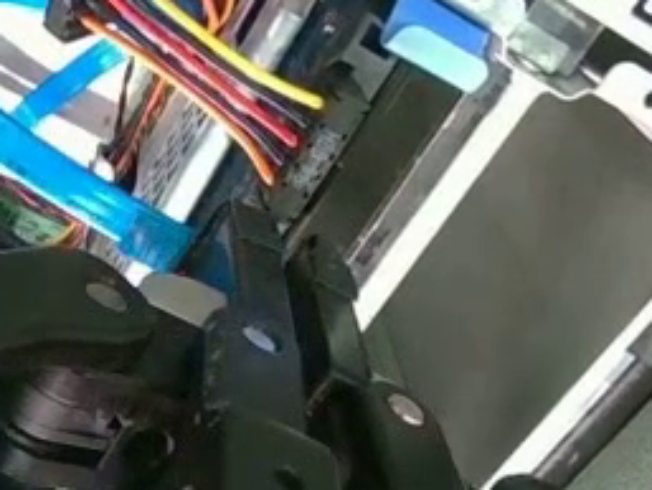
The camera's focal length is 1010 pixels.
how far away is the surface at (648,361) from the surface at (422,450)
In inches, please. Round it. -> ~3 in.
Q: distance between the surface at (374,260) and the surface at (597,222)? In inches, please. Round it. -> ~3 in.
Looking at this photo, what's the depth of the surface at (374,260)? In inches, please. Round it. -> ~7 in.
